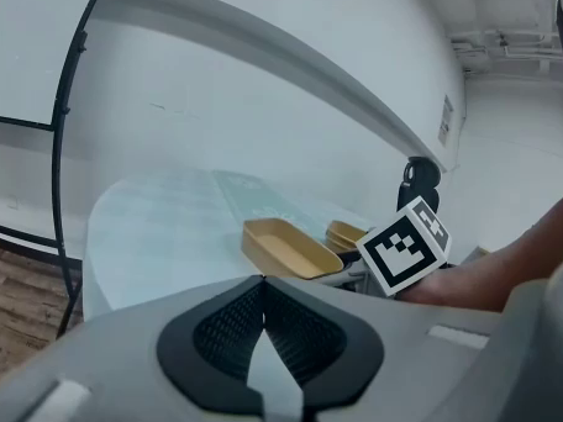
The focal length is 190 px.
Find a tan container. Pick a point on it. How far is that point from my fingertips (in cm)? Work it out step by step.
Where the fingertips would meet: pixel (276, 270), depth ≈ 11.0 cm
Tan container: pixel (288, 248), depth ≈ 36.0 cm
Forward = object depth - fingertip depth = 36.0 - 11.0 = 25.0 cm
Right of the fingertips ≈ 4.2 cm
Down from the fingertips ≈ 7.4 cm
Total distance = √(forward² + right² + down²) = √(25.0² + 4.2² + 7.4²) = 26.4 cm
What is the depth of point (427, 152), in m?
1.705
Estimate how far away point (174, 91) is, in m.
0.769
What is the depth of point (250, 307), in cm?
8.8
